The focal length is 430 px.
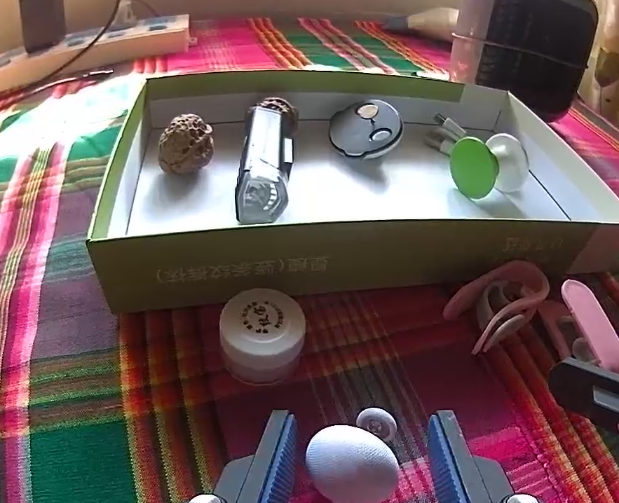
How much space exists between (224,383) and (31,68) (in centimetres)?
38.1

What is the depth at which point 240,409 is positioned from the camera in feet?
0.416

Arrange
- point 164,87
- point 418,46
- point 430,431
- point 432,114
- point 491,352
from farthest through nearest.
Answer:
point 418,46 → point 432,114 → point 164,87 → point 491,352 → point 430,431

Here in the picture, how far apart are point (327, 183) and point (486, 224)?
3.56 inches

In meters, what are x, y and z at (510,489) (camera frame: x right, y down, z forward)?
(0.042, 0.049, 0.073)

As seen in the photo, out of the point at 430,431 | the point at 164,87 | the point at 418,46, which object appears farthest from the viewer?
the point at 418,46

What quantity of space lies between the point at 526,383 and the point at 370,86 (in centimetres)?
19.5

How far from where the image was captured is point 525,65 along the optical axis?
0.284m

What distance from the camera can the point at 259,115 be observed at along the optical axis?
20.7 cm

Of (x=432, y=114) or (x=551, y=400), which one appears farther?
(x=432, y=114)

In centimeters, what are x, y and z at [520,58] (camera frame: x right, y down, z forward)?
(15.4, -15.5, 28.0)

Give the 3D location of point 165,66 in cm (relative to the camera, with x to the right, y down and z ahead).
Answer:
(-12.8, -16.5, 34.2)

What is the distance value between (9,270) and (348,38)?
415 mm

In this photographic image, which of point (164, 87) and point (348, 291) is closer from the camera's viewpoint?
point (348, 291)

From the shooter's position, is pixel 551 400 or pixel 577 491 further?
pixel 551 400

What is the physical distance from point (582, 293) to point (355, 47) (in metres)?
0.370

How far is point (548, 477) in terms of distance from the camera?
0.113 m

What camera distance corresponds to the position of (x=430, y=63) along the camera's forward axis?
41.6 cm

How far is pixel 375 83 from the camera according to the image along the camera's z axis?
0.832 ft

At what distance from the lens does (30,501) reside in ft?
0.315

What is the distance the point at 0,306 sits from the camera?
147mm

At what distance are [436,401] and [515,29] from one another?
0.279m

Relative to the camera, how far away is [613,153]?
32.6 cm
